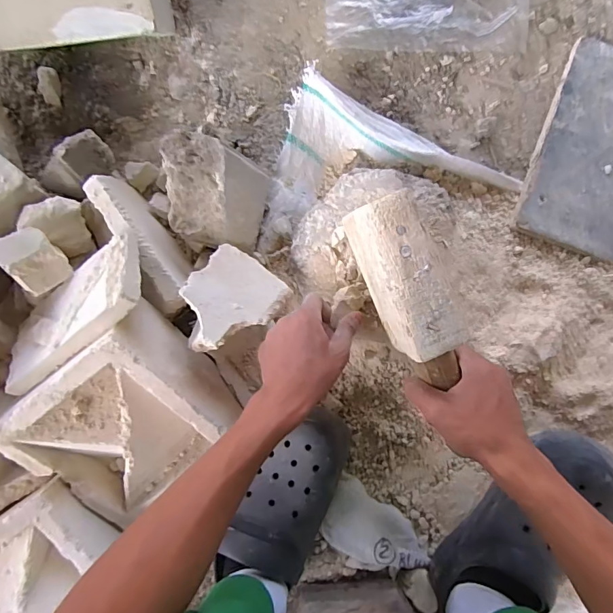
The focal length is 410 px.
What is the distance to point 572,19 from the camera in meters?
0.494

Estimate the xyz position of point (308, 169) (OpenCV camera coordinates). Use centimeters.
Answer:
(0.3, -17.0, 52.4)

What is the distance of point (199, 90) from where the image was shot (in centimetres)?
55.5

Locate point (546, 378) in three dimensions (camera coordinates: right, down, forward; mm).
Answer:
(266, 80, 447)

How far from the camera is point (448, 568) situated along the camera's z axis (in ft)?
1.514

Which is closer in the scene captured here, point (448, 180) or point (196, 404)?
point (196, 404)

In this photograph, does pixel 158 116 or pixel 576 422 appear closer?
pixel 576 422

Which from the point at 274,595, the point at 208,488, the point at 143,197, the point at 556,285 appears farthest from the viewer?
the point at 143,197

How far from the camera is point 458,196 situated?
1.640ft

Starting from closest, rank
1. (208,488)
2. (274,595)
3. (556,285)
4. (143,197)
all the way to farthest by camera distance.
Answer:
(208,488), (274,595), (556,285), (143,197)

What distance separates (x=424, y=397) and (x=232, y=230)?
0.279 meters

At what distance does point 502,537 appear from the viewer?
41.6cm

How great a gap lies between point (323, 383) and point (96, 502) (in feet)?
1.068

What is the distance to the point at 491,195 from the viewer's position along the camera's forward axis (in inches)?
19.53

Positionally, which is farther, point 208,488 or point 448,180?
point 448,180

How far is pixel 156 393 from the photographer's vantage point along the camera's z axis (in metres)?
0.426

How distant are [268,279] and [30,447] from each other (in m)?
0.312

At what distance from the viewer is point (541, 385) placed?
45.0 centimetres

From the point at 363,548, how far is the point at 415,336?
0.311 m

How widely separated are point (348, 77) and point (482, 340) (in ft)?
1.181

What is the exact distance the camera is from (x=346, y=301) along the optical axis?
44.5 cm

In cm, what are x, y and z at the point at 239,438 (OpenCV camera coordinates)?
(-5.5, 11.0, 34.2)

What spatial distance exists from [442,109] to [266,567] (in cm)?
56.1
